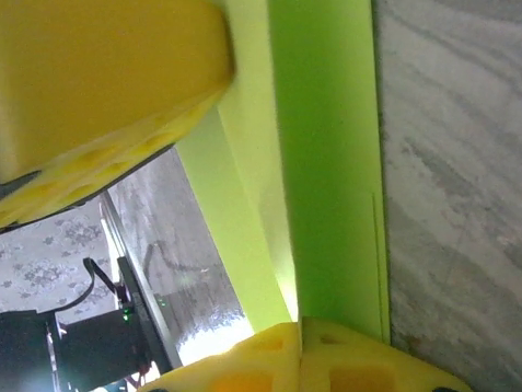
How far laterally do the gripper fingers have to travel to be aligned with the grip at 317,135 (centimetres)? Right: 0.3 cm.
